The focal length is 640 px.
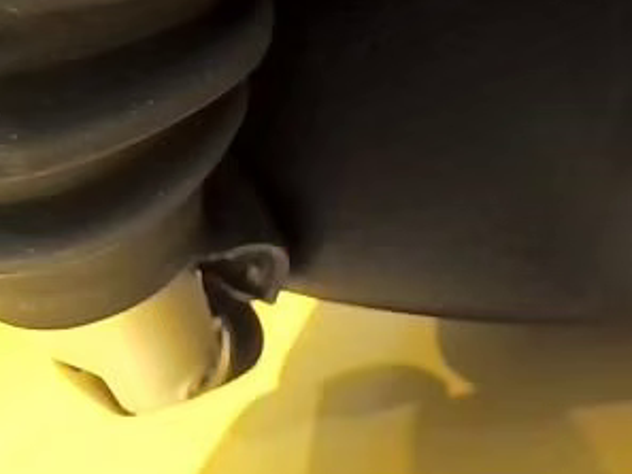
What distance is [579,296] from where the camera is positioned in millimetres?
98

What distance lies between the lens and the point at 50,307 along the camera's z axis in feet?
0.253

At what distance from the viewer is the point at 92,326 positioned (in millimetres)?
82

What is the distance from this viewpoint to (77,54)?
0.168ft

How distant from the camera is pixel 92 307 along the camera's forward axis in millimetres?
77

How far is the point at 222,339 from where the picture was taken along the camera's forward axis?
0.322 feet

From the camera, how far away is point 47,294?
7.6 cm

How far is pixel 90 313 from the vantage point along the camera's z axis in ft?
0.255

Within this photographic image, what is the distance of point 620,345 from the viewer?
0.351ft
